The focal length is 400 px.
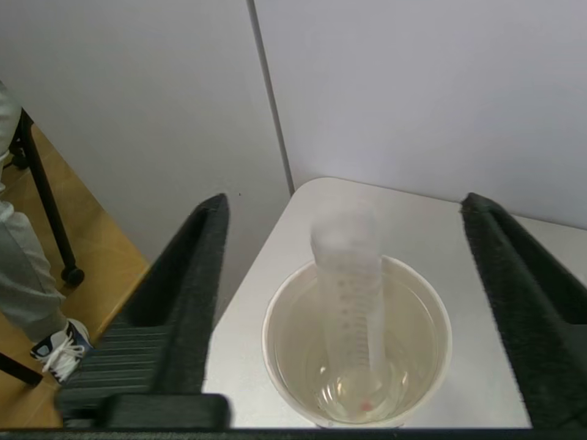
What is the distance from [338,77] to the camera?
29.6 centimetres

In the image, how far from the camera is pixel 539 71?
0.745 ft

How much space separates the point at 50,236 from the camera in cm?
161.3

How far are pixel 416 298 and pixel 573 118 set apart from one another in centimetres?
16.5

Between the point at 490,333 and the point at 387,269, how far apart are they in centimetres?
11.4

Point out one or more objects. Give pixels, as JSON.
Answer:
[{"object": "clear empty test tube", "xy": [350, 287]}]

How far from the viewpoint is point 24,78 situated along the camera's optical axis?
0.536 meters

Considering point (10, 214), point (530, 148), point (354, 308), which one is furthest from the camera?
point (10, 214)

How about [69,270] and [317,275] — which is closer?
[317,275]

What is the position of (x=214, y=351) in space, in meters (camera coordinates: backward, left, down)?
(-0.277, 0.054, 0.092)

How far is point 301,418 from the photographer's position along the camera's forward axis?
0.241 m

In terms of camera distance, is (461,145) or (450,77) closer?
(450,77)

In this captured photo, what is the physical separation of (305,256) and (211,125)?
7.76 inches

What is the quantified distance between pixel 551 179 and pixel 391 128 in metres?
0.125

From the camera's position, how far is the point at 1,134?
1.042 metres

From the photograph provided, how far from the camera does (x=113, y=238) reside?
1.552 meters

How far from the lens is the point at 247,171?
462 mm

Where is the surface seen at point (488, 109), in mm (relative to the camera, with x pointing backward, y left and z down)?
(-261, -134, -75)
